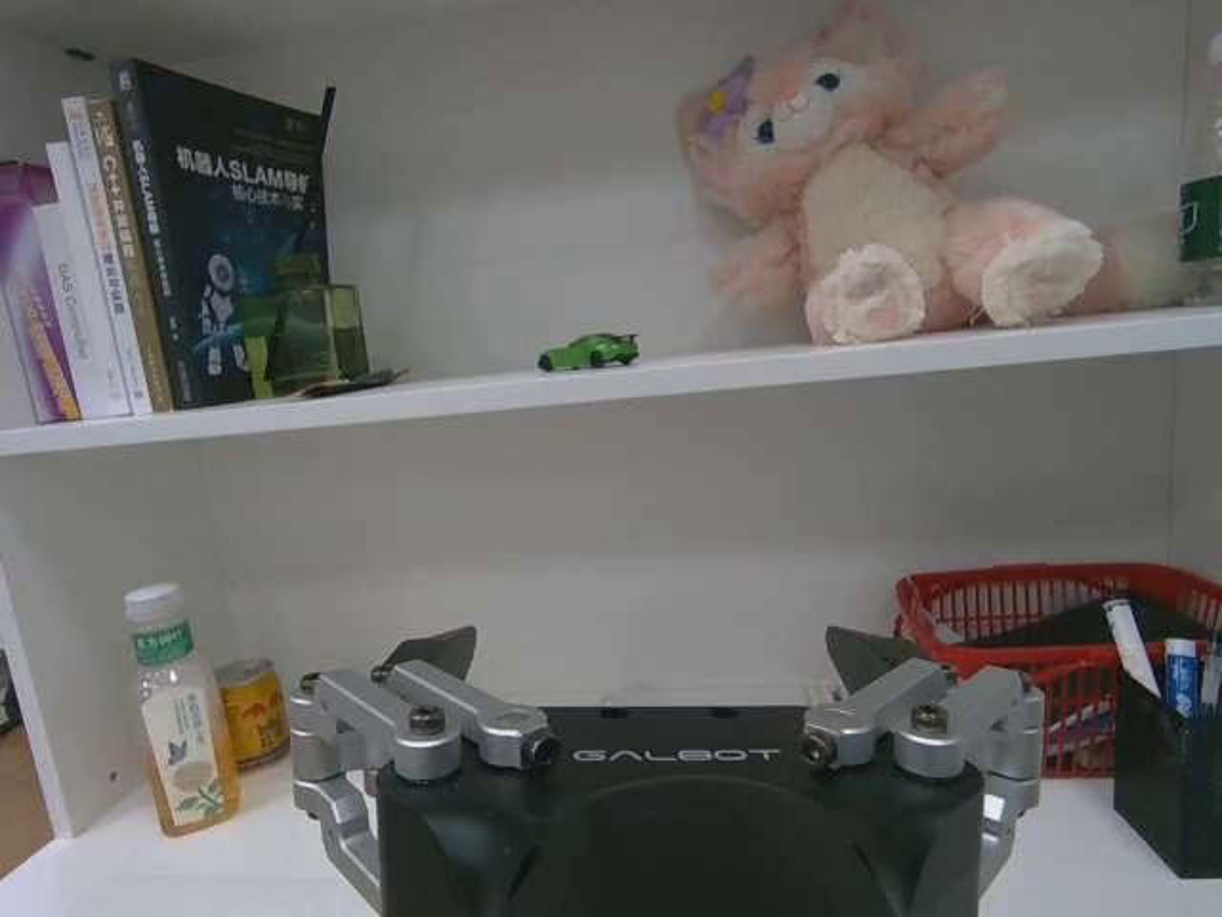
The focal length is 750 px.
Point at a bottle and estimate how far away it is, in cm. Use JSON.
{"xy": [176, 709], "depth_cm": 59.7}
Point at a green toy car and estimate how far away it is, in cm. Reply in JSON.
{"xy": [587, 354], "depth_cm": 54.3}
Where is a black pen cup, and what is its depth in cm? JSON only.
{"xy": [1163, 746], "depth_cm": 47.0}
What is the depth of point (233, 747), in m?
0.69
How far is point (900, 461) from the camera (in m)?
0.70
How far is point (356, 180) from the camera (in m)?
0.72
